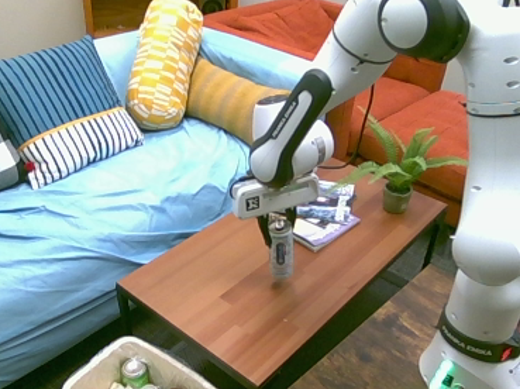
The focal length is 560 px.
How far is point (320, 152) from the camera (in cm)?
105.2
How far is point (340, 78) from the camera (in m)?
0.879
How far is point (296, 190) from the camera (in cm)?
121.7
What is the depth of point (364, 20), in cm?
81.5
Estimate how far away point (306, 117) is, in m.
0.920
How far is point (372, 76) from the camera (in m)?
0.881
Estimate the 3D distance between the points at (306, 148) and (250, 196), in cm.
20.2
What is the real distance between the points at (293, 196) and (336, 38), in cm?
42.2
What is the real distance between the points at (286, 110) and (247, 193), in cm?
27.3
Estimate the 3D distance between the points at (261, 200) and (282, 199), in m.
0.050
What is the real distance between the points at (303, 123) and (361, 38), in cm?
16.3
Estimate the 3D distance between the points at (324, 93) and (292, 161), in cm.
15.0
